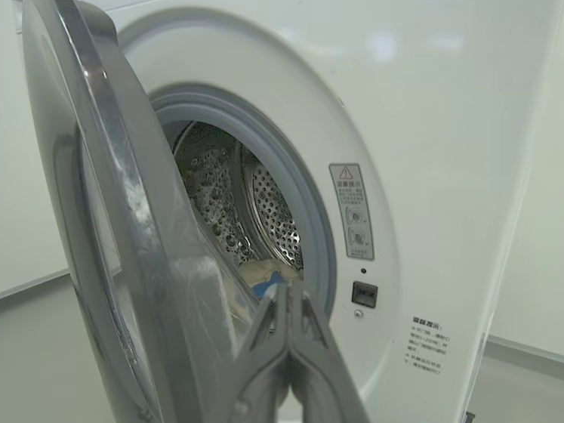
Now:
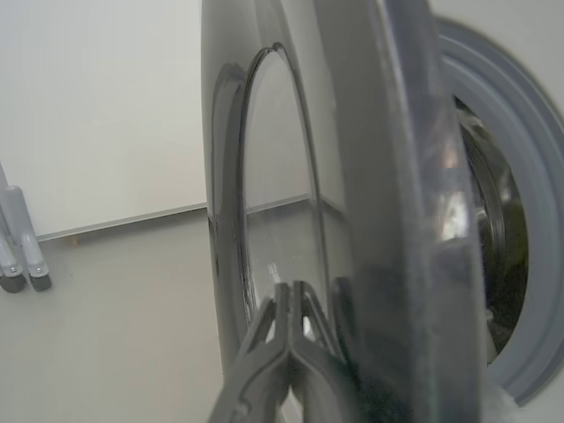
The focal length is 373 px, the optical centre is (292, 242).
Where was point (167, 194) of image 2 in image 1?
[22, 266]
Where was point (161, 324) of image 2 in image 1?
[39, 398]
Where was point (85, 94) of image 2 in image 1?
out of view
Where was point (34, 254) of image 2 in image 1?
out of view
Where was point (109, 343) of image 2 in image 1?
out of view
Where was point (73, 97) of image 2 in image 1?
out of view
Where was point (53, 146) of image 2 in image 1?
out of view
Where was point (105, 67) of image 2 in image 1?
out of view
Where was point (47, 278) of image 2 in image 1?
out of view
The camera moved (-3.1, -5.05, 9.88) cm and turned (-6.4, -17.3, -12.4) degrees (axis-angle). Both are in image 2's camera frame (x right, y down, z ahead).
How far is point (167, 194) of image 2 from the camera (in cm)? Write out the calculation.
Same point in image 1: (22, 266)
Lens distortion: small
Without the rotation = (22, 266) rotated by (6.4, 17.3, 12.4) degrees = (170, 185)
Parallax in y = 185 - 194 = -9 px, too small to triangulate
Estimated depth: about 129.0 cm
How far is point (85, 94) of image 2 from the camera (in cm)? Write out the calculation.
Same point in image 1: out of view, so can't triangulate
Estimated depth: about 103.4 cm
